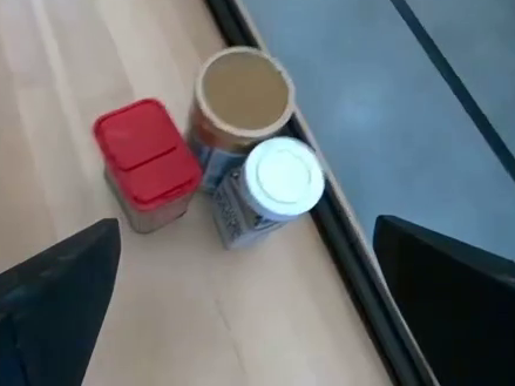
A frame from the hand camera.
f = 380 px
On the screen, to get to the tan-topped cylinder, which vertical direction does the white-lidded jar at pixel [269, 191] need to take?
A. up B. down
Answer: A
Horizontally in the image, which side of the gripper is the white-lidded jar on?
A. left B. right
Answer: B
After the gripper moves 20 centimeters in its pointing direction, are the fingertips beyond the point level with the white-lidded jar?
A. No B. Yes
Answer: B
